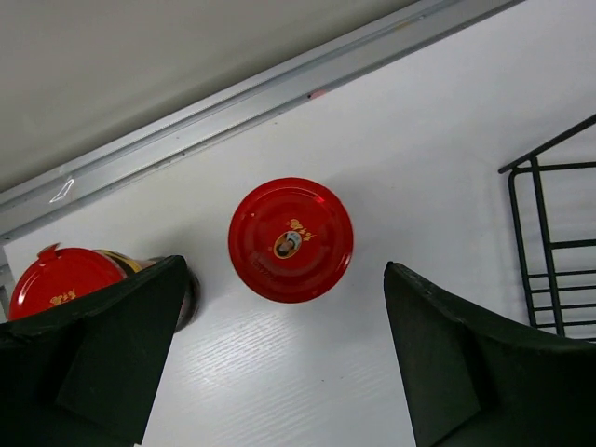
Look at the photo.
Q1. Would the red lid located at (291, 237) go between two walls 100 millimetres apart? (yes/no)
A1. Yes.

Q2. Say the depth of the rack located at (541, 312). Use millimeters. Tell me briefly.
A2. About 304 millimetres.

